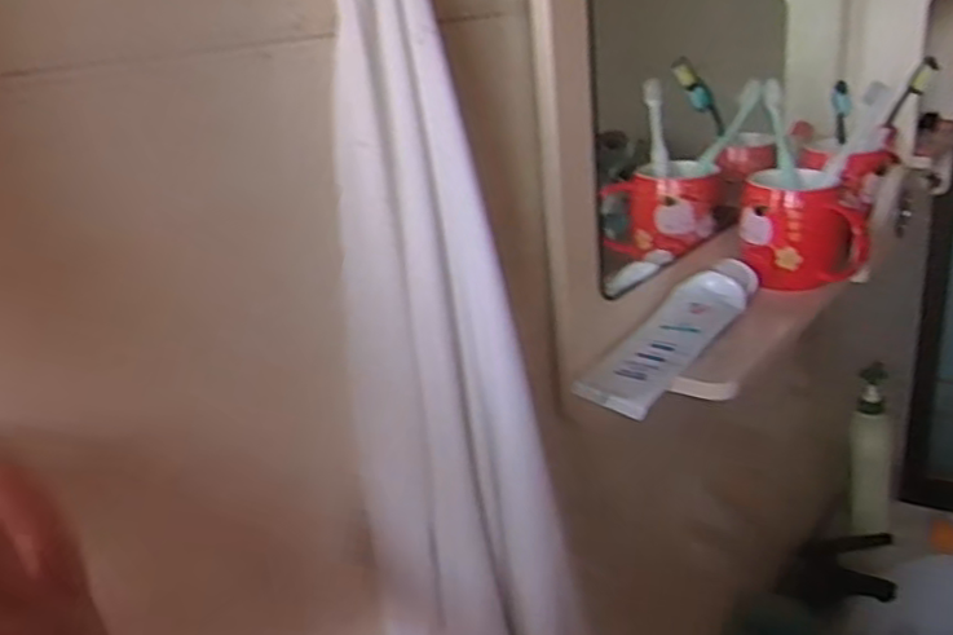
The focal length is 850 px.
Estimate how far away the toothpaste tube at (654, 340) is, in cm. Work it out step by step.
Edges: (600, 408), (749, 267)
Physical size ~ 15.3 cm
Apparent size = sqrt((749 - 600)**2 + (408 - 267)**2) = 205 px
Depth = focal length * physical size / apparent size = 850 * 15.3 / 205 = 63.4 cm
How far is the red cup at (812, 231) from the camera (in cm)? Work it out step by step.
Edges: (737, 233), (870, 233)
Physical size ~ 11.2 cm
Apparent size = 870 - 737 = 133 px
Depth = focal length * physical size / apparent size = 850 * 11.2 / 133 = 71.6 cm
